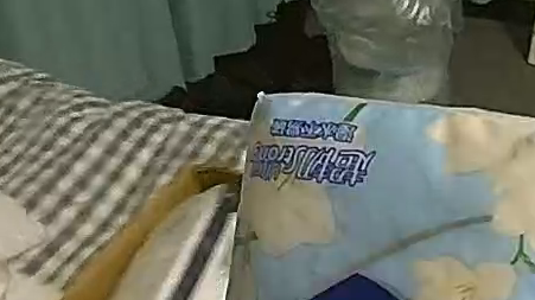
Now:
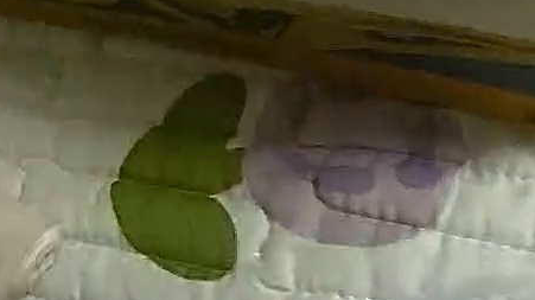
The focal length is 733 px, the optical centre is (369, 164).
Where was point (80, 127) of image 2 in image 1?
out of view
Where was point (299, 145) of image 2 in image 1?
out of view
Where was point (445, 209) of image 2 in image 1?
out of view
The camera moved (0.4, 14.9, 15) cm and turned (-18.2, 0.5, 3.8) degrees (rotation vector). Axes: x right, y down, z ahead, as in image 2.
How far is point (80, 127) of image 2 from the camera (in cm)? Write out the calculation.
Same point in image 1: out of view, so can't triangulate
Depth ≈ 15.5 cm
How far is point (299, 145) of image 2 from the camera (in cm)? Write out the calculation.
Same point in image 1: out of view, so can't triangulate
Depth ≈ 14.5 cm
